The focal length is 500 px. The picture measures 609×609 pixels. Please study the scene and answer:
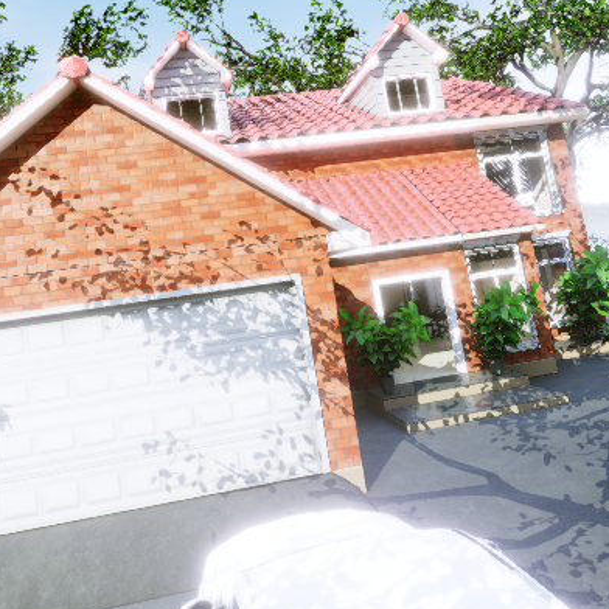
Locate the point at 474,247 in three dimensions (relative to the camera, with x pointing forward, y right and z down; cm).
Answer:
(1158, 374, -136)

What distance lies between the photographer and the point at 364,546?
2.84m

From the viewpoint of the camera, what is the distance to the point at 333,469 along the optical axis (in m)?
6.84

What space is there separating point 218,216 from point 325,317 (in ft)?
6.42

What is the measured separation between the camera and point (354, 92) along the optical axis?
14.5 metres

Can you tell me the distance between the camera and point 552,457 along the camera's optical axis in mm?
7500

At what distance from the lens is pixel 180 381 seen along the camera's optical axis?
6.48 m

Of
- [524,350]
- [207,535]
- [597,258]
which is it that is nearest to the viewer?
[207,535]

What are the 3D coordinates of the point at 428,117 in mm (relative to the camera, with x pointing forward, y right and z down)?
(12910, 3203, -4965)

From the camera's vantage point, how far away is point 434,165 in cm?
1359

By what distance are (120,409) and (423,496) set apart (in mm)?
3882

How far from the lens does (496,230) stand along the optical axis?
11.4m

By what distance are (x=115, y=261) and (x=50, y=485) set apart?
2825 mm

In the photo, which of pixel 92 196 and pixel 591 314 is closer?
pixel 92 196

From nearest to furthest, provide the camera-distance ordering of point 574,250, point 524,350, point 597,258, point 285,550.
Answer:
point 285,550 < point 524,350 < point 597,258 < point 574,250

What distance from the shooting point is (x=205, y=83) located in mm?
12125

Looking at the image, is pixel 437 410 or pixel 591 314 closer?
pixel 437 410

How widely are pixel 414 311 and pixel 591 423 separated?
10.2 feet

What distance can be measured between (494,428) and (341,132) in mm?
7500

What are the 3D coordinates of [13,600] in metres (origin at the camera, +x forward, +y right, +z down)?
(5.08, -2.90, 2.88)

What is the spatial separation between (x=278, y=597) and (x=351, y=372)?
862 cm

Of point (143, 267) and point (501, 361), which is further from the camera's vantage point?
point (501, 361)

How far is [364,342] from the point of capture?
33.1ft
